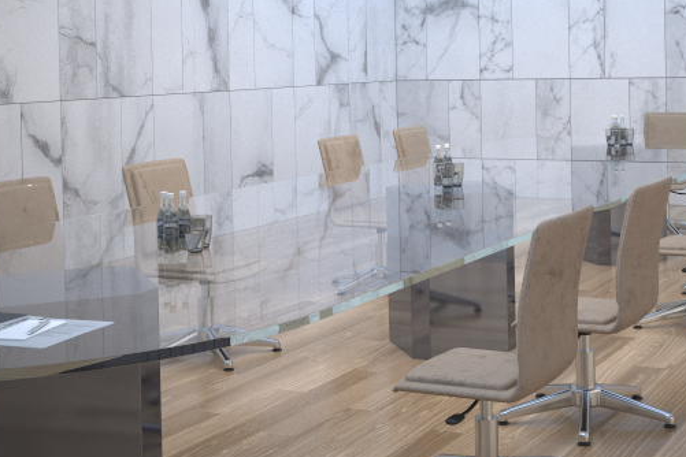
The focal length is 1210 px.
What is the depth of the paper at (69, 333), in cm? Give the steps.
Edge pixels: (19, 345), (111, 321)
Actual size ~ 24.3 cm
Size in the image = sqrt((111 - 19)**2 + (345 - 321)**2) = 95 px
Distance = focal length * actual size / size in the image = 1210 * 24.3 / 95 = 309.5 cm
